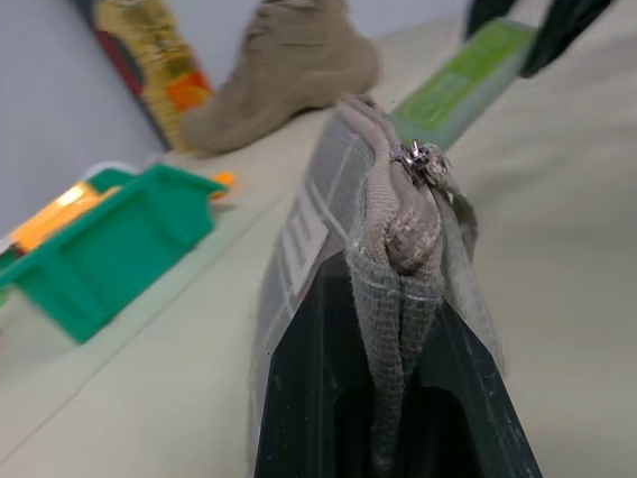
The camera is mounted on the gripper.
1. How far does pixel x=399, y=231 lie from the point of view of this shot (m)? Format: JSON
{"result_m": 0.066}
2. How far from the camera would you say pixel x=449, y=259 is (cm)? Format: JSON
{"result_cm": 9.7}
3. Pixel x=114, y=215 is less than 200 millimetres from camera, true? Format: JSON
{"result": false}
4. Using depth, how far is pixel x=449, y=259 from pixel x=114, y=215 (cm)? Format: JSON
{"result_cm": 29.5}
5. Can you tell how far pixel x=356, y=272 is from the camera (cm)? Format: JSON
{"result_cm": 6.5}
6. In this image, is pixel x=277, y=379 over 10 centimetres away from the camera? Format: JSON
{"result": false}
